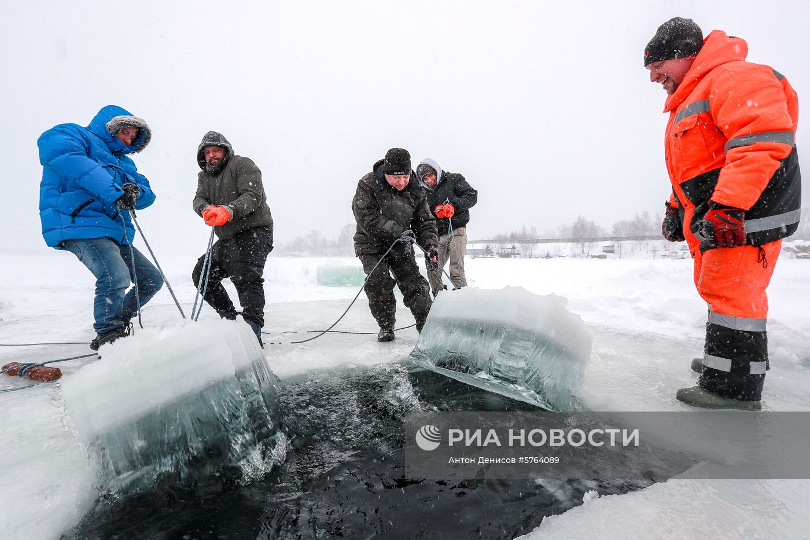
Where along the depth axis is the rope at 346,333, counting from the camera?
11.0 ft
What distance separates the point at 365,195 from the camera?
9.9 ft
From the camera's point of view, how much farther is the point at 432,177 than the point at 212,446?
9.2 ft
